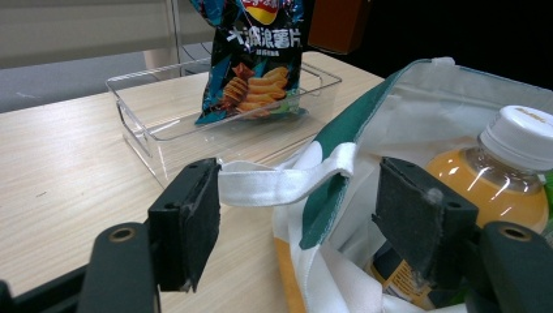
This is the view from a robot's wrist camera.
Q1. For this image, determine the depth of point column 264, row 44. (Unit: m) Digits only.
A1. 0.340

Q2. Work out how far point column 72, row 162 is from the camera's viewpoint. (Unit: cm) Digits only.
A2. 32.6

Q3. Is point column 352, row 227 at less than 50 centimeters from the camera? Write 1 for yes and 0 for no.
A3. 1

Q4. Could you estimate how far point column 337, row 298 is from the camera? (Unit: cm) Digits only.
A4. 15.7

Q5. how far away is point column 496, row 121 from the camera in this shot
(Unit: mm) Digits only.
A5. 133

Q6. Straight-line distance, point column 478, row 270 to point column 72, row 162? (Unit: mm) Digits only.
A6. 385

